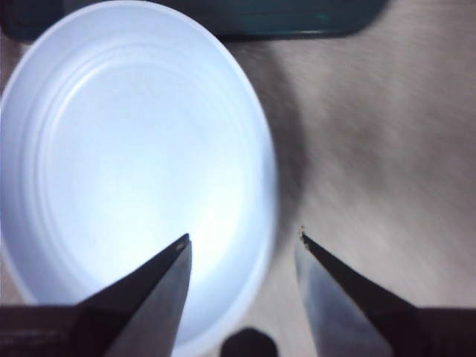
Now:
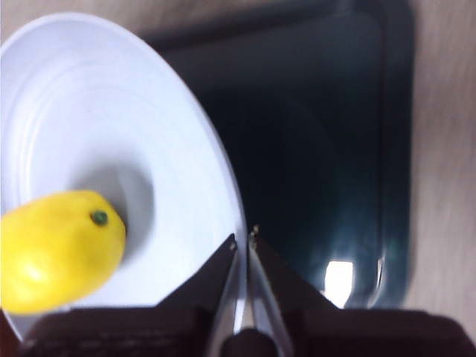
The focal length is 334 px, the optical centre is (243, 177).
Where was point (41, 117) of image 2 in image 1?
out of view
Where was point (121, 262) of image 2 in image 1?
out of view
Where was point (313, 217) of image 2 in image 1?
out of view
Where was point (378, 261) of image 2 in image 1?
out of view
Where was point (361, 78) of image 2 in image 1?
out of view
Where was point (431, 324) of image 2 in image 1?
on the gripper
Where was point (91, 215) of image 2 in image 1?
out of view
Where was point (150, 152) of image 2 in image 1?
out of view
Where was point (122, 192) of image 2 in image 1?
out of view
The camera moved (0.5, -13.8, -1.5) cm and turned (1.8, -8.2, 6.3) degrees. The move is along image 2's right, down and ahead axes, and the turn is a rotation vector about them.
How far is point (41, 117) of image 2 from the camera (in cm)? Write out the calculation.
Same point in image 1: out of view, so can't triangulate
Depth ≈ 18.9 cm
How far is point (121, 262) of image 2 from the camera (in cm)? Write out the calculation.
Same point in image 1: out of view, so can't triangulate
Depth ≈ 18.8 cm
